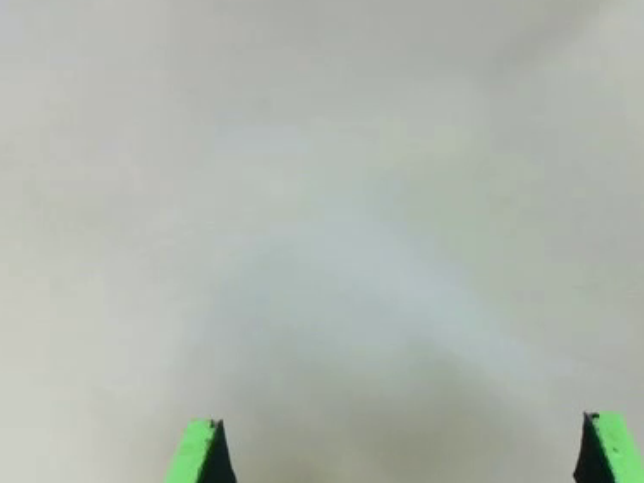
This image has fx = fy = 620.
If I'm looking through this camera, how far away is pixel 612,122? Use cm. Tell me briefly.
Looks like 27.9 cm.

Check: pixel 201,210 nearer than 10 cm to camera? Return a boolean.
False

Let me check the distance from pixel 227,408 to pixel 315,299. Use cm. Tell me briefly.
Approximately 5.8 cm.

What's the z-distance of pixel 297,325 from the camera? Use cm. Tell me briefly.
Around 25.9 cm.

camera to pixel 201,334 distance pls
Use cm. Tell me briefly.
25.6 cm, roughly.

Estimate, in the real 3D scene, the distance from pixel 201,334 to pixel 612,122. Use cm. Tell me briefly.
My estimate is 21.4 cm.

